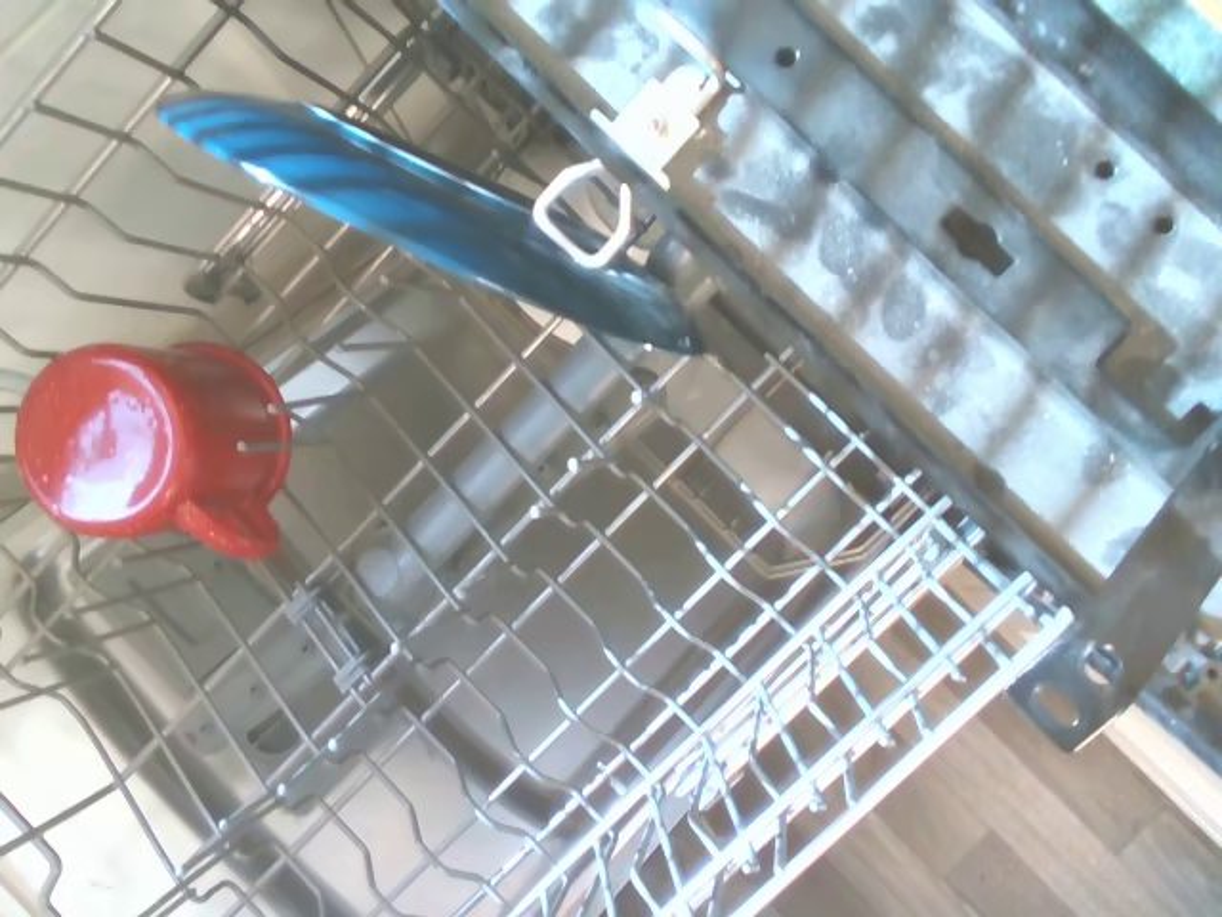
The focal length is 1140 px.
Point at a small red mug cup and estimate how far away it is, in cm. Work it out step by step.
Pixel: (142, 440)
Edge pixels: (141, 536), (164, 350)
Apparent span = sqrt((164 - 141)^2 + (536 - 350)^2) = 187 px
True span: about 8.0 cm
Depth = focal length * true span / apparent span = 1140 * 8.0 / 187 = 48.8 cm
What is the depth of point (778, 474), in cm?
55.9
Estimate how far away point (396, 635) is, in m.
0.571
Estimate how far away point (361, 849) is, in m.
0.578
